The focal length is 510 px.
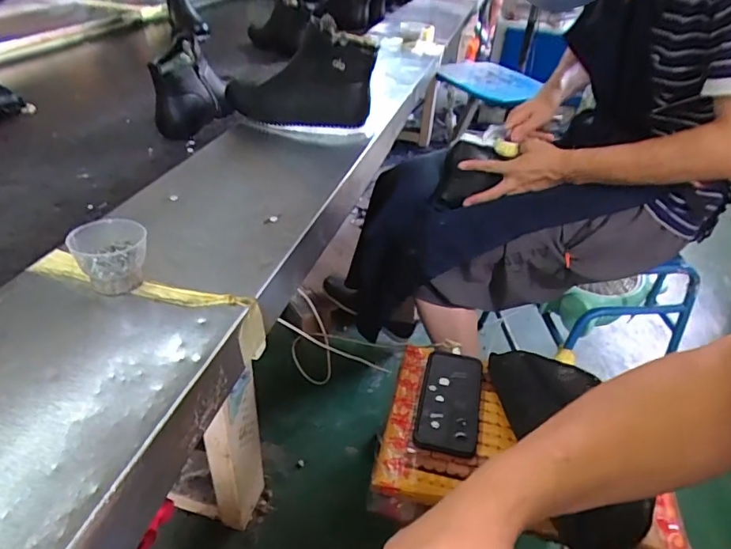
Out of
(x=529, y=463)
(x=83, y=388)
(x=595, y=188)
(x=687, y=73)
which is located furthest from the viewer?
(x=595, y=188)

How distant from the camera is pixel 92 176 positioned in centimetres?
72.5

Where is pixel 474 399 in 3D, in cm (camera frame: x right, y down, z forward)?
(15.0, 17.1, 69.8)

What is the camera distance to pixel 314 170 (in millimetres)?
922

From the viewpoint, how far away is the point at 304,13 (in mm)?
1160

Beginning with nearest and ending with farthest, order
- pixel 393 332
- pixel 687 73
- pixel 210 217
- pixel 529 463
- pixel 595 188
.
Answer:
pixel 529 463, pixel 210 217, pixel 687 73, pixel 595 188, pixel 393 332

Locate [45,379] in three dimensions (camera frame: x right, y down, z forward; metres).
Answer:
(-0.241, 0.079, 0.383)

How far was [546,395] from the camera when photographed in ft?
2.363

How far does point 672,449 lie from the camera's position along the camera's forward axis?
13.76 inches

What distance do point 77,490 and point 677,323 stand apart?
1.136m

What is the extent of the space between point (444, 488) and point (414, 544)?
294 millimetres

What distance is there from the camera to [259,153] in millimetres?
878

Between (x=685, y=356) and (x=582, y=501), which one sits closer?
(x=582, y=501)

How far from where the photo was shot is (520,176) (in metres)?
0.937

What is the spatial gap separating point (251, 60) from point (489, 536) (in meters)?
1.428

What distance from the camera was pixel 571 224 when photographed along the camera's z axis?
89.5 centimetres

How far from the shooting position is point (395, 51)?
1483 mm

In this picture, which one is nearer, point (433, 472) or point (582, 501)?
point (582, 501)

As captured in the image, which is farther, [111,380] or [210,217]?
[210,217]

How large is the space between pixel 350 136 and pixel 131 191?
0.346 m

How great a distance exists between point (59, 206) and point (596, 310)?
97.5cm

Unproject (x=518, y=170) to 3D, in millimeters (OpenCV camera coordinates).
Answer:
(282, -192, 940)

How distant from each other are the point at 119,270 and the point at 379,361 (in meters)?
0.998
